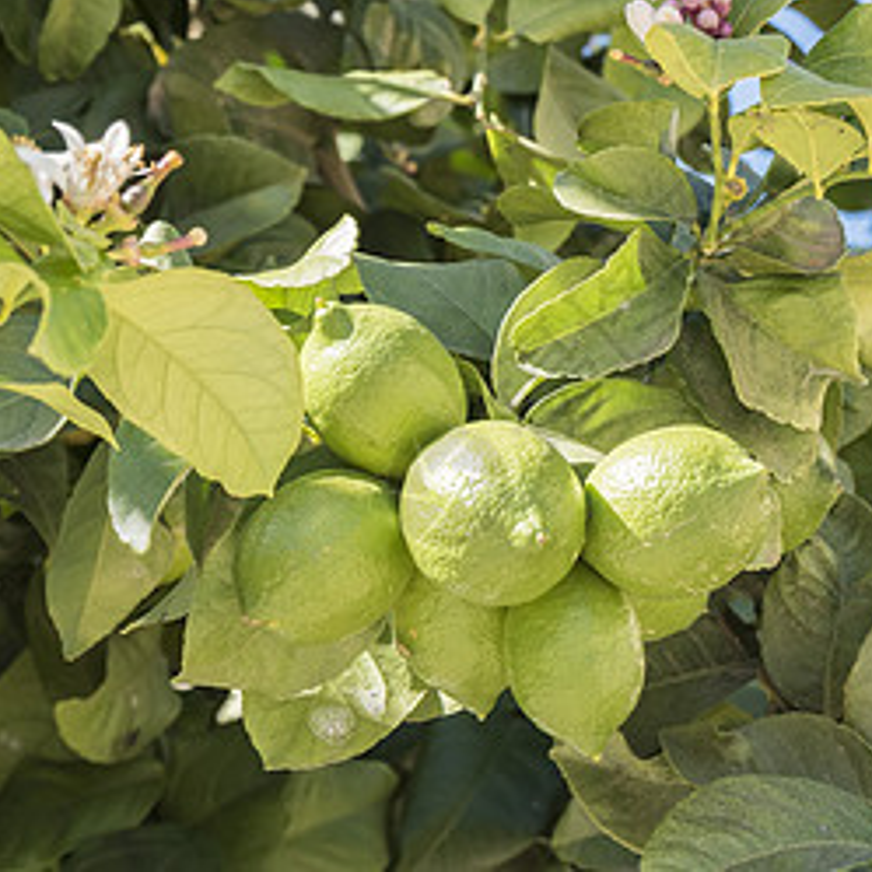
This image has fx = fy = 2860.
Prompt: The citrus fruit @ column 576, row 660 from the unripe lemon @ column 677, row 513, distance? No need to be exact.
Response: 6 cm

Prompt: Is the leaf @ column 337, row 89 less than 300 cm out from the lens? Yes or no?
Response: yes

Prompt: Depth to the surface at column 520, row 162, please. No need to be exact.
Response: 123 cm

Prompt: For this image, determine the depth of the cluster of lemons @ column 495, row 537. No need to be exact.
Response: 91 cm

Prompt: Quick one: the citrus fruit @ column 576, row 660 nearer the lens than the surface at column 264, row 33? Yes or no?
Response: yes

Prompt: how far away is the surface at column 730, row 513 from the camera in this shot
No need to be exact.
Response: 94 cm

